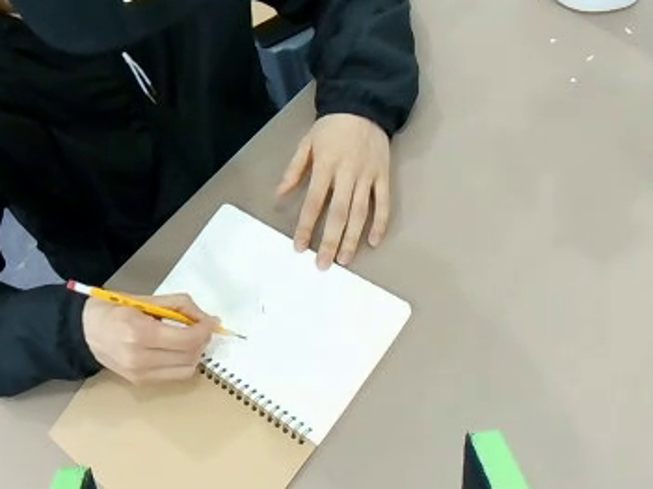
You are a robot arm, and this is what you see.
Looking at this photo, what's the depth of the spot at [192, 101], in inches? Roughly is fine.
About 26 inches

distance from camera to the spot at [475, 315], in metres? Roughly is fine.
About 0.57 metres

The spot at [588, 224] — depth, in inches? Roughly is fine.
About 23 inches

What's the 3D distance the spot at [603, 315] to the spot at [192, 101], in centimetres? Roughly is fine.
About 45 centimetres

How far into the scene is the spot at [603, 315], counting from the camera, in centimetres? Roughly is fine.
About 55 centimetres

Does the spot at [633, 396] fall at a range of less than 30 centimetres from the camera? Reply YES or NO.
NO

